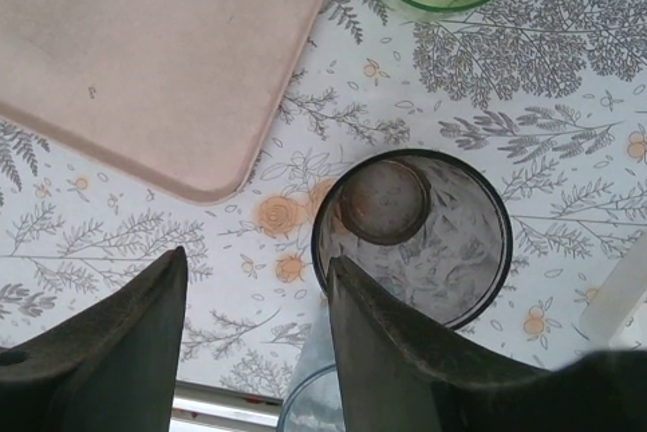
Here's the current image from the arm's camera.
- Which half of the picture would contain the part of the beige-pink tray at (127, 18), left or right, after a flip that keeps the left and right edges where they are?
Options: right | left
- left
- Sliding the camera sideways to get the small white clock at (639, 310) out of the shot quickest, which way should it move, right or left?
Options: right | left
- left
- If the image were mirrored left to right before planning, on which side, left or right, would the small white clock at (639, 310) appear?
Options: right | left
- left
